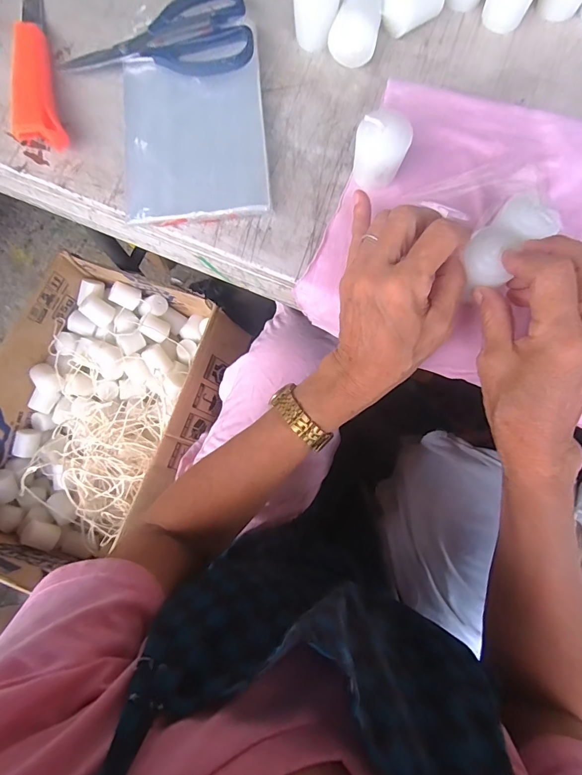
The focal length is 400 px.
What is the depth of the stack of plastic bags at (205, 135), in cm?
32.5
